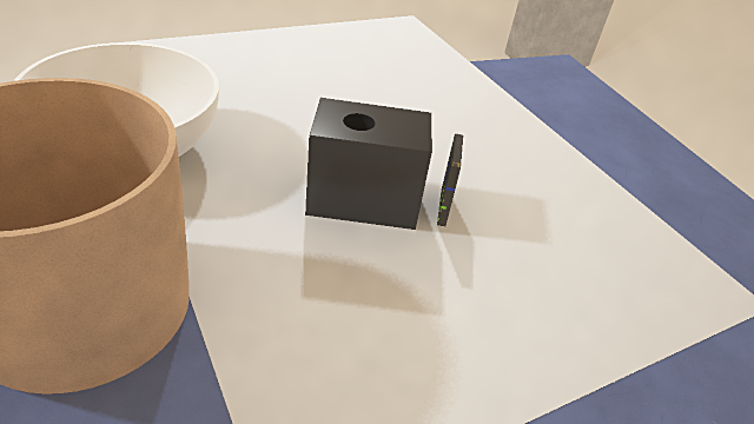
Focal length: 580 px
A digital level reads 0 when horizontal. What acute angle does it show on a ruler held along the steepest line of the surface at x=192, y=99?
54 degrees.
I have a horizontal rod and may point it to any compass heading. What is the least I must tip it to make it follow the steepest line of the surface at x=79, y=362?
87 degrees.
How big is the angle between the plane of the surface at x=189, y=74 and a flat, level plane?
74 degrees.
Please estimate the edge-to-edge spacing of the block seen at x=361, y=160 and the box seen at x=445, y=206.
0.016 m.
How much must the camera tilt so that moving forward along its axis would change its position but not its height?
40 degrees.
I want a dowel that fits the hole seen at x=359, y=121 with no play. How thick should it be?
0.022 m.
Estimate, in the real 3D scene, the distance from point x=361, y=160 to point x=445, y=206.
0.073 m.
